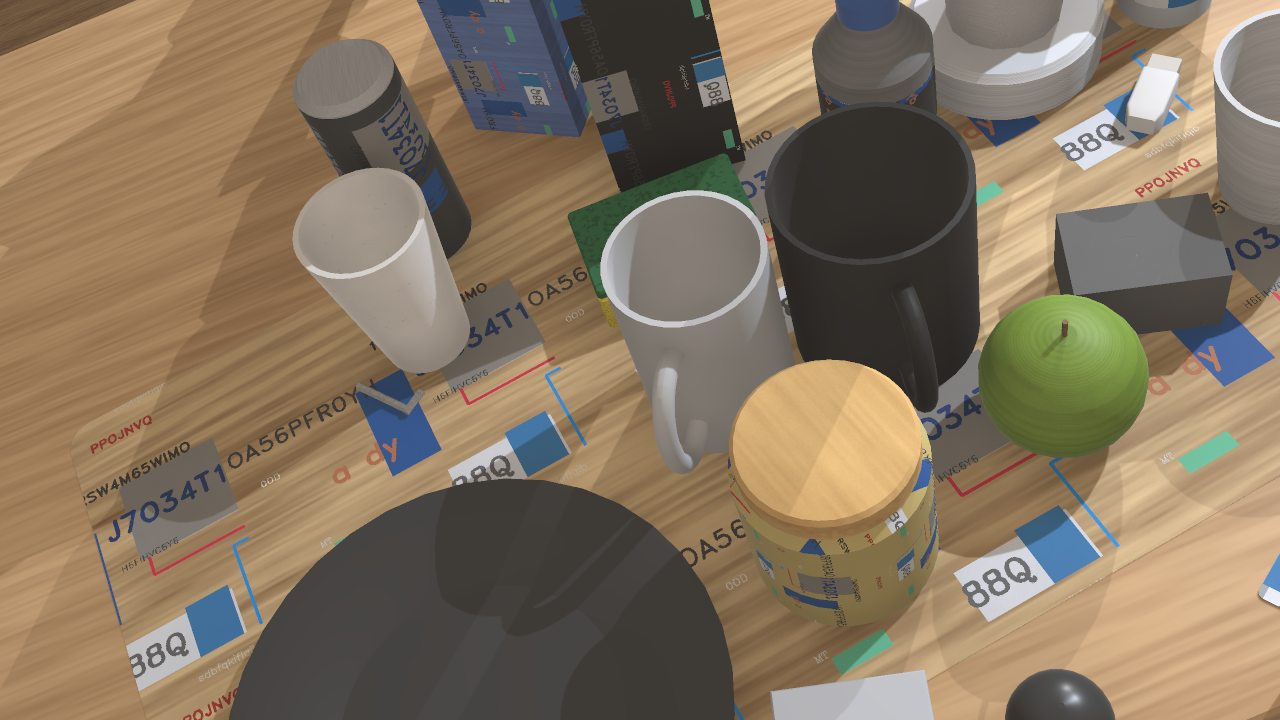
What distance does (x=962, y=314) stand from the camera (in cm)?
65.6

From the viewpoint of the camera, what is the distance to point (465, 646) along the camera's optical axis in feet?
2.171

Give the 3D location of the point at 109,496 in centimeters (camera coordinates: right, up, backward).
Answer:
(-28.4, -7.3, -75.9)

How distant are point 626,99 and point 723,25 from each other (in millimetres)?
146

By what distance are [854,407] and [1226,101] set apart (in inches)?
9.26

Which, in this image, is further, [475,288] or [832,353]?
[475,288]

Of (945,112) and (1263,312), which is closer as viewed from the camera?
(1263,312)

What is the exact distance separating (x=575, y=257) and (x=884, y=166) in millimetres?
187

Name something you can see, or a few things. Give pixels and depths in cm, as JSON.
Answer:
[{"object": "cup", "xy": [396, 289], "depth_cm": 68.7}, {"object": "mug", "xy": [879, 210], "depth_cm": 70.6}]

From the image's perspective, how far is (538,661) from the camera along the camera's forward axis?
650mm

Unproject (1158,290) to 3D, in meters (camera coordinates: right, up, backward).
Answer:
(0.238, 0.032, -0.650)

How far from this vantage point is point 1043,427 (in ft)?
2.010

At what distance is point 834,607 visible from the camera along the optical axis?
23.96 inches

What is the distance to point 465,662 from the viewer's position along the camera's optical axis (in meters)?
0.657

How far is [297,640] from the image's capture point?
2.202 ft

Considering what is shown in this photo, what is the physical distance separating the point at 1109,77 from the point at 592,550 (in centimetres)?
38.2

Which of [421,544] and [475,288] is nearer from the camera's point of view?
[421,544]

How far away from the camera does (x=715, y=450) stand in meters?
0.692
